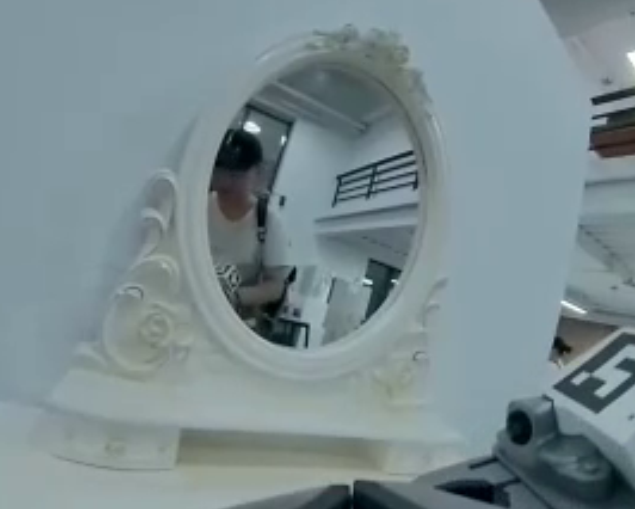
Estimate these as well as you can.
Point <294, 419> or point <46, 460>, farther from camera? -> point <294, 419>
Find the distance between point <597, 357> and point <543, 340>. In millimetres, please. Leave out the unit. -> 1062
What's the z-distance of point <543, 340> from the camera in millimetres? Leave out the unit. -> 1014
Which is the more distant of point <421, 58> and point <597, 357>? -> point <421, 58>
